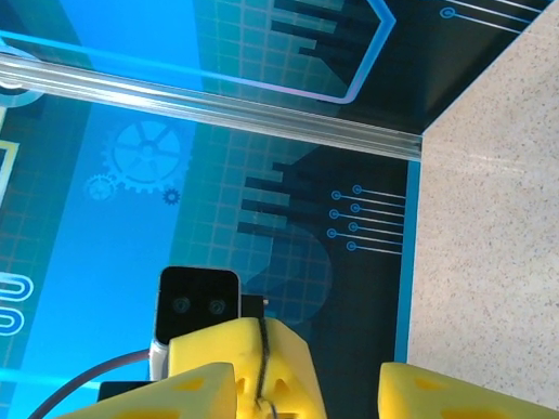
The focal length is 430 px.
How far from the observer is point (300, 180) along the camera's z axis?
798 millimetres

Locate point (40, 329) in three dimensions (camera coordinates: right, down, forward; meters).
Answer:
(-0.384, 0.194, 0.690)

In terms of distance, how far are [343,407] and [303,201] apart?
367 mm

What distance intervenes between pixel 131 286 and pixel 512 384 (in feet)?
1.905

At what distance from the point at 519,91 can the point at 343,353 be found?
489mm

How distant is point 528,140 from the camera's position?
0.443 meters

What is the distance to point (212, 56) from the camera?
686mm

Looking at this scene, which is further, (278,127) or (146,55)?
(278,127)

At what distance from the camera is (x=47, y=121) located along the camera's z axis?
2.566 ft

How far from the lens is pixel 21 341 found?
683 millimetres

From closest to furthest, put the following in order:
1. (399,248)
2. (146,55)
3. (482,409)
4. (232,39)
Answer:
(482,409) < (232,39) < (146,55) < (399,248)

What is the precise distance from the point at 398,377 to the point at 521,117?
47.6cm

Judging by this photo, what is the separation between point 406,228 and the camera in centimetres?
77.6

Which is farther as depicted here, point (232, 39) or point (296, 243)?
point (296, 243)

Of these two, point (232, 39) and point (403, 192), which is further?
point (403, 192)

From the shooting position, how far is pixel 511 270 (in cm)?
42.8

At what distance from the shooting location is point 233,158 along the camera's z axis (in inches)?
31.38

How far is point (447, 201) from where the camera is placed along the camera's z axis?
1.997 ft

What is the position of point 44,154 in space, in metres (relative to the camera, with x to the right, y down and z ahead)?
(-0.412, -0.097, 0.766)

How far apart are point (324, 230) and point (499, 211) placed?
354 millimetres

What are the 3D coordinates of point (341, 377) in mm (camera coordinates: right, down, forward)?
(108, 290, 714)

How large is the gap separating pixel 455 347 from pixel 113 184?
0.612 meters

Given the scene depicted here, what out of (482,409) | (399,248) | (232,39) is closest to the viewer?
(482,409)
